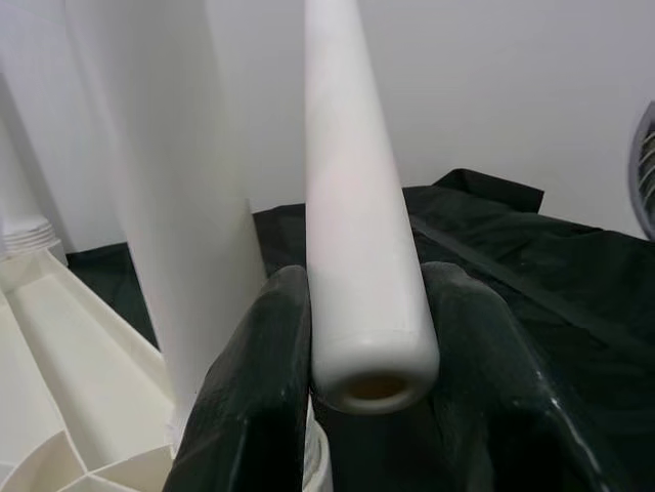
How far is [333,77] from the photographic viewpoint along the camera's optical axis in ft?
0.48

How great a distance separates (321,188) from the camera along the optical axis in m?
0.11

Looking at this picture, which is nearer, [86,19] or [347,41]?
[86,19]

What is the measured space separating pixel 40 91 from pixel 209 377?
0.49 meters

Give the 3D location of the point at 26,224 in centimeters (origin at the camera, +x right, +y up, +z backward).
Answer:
(-32.5, 1.7, -45.2)

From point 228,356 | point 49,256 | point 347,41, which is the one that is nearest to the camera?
point 228,356

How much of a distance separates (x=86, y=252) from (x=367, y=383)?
463 millimetres

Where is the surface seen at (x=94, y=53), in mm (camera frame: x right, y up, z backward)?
(-51, 41, -93)

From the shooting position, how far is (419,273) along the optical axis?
0.279 feet

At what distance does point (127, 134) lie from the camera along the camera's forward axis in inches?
3.84

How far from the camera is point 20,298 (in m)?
0.35

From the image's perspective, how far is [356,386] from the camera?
73 mm

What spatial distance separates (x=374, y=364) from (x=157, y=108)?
7.5cm

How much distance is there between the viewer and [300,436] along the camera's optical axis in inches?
2.43

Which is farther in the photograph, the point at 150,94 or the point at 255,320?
the point at 150,94

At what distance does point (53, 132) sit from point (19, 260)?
136 millimetres

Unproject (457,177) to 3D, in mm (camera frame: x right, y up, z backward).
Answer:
(173, 83, -550)

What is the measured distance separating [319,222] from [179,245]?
3.5 cm

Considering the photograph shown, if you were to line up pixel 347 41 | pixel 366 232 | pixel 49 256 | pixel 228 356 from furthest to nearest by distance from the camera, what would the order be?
pixel 49 256, pixel 347 41, pixel 366 232, pixel 228 356

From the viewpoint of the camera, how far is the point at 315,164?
119 millimetres

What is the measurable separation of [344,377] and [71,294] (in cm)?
34.5

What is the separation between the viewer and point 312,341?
0.08 meters

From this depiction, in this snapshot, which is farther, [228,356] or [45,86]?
[45,86]
